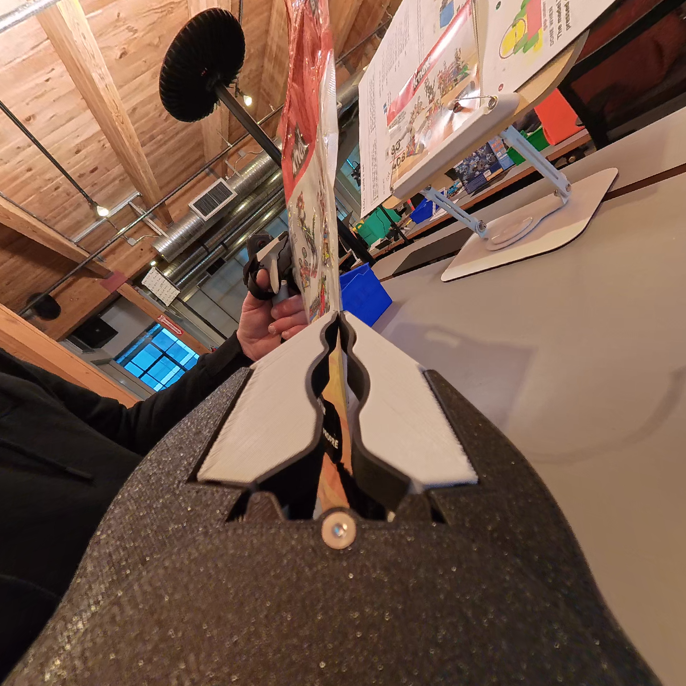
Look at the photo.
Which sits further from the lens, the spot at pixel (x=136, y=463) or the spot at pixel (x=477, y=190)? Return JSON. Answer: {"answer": "spot at pixel (x=477, y=190)"}
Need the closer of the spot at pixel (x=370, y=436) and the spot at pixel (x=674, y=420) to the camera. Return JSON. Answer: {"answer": "spot at pixel (x=370, y=436)"}
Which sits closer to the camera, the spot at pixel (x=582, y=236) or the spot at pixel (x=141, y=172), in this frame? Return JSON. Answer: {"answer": "spot at pixel (x=582, y=236)"}
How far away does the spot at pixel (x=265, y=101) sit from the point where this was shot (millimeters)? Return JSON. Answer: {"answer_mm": 4820}
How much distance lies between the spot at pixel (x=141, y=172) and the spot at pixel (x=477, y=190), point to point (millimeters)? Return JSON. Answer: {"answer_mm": 3530}
